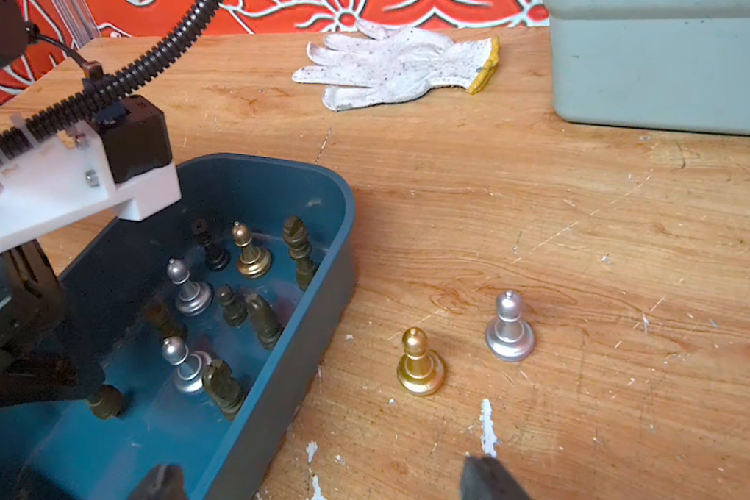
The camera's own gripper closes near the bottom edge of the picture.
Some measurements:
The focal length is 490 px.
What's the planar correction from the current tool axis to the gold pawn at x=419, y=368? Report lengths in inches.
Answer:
right: 1.9 inches and down: 4.0 inches
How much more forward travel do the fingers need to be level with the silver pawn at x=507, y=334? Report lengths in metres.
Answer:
about 0.147 metres
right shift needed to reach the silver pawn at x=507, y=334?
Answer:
yes
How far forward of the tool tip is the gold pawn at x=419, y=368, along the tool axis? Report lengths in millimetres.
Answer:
about 136 millimetres
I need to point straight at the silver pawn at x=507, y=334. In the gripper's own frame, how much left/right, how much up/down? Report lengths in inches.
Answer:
right: 3.8 inches and down: 3.5 inches
